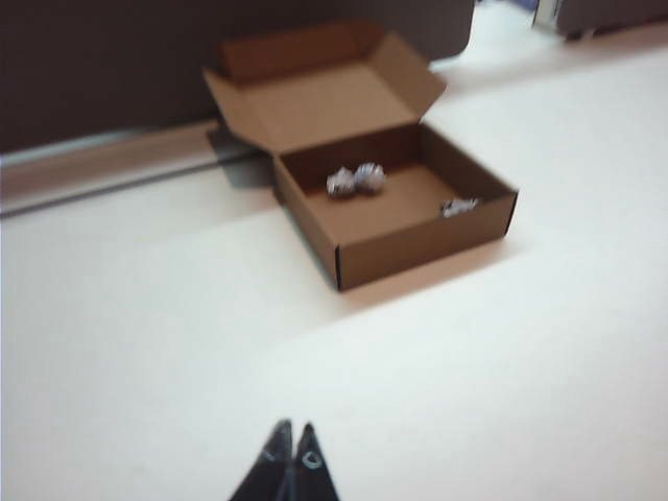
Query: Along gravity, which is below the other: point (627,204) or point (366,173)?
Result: It's point (627,204).
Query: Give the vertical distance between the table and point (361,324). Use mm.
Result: It's 0 millimeters up.
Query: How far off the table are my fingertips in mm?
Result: I'd estimate 259 millimeters.
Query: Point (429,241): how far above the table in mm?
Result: It's 34 millimeters up.
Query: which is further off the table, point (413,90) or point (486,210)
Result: Point (413,90) is higher.
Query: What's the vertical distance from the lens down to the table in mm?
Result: The camera is at 350 millimeters.
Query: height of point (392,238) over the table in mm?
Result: It's 53 millimeters up.
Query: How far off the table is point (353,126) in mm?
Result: Its height is 60 millimeters.
